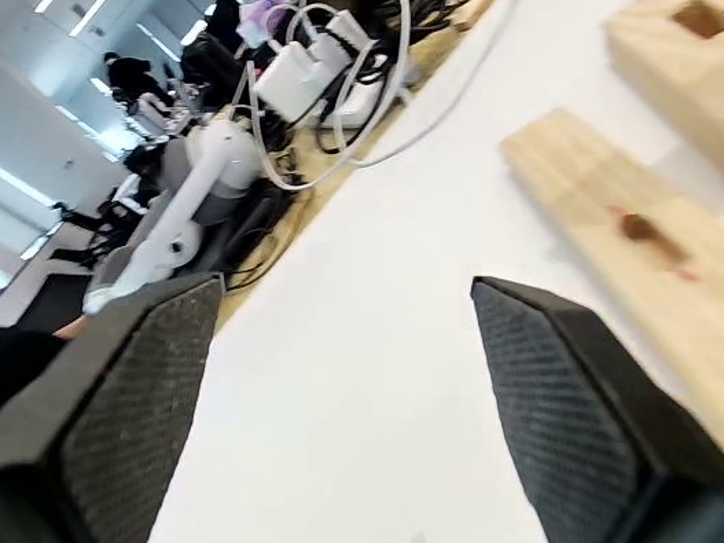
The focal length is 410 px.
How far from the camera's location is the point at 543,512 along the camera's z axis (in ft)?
0.234

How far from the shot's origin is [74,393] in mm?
54

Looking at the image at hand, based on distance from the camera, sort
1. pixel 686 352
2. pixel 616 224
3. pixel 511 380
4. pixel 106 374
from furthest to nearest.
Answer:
1. pixel 616 224
2. pixel 686 352
3. pixel 511 380
4. pixel 106 374

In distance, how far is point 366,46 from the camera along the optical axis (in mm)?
491

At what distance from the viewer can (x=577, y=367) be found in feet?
0.201

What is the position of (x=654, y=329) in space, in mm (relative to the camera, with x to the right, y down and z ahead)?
(98, 19, 142)

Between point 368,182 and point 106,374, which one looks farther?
point 368,182

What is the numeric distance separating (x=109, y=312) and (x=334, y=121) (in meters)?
0.490

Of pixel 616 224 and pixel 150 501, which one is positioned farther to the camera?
pixel 616 224

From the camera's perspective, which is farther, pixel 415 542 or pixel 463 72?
pixel 463 72

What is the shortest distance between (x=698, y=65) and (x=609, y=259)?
0.101 m

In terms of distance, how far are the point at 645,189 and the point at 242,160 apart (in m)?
0.451

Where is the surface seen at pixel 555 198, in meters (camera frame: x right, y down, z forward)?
(0.092, -0.034, 0.201)

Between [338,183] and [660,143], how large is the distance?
1.025 feet

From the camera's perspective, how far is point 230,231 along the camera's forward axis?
0.526 m

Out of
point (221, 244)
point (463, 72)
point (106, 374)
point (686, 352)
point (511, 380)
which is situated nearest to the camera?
point (106, 374)

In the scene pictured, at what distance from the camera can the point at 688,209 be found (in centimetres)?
15.4

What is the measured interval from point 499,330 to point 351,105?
0.452 m

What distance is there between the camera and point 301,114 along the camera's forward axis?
0.520m

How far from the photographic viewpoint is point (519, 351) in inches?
3.08

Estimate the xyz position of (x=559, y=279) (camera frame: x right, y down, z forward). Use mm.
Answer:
(94, 4, 201)

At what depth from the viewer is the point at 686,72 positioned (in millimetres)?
189

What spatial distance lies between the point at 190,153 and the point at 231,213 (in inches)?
3.46
